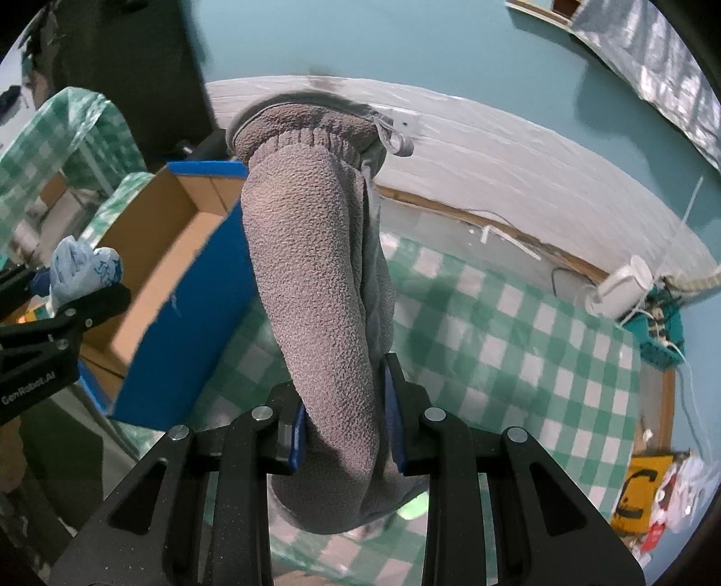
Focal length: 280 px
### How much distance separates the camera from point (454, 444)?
2.4 inches

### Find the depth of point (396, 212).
34.8 inches

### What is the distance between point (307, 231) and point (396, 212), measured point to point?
33.5 inches

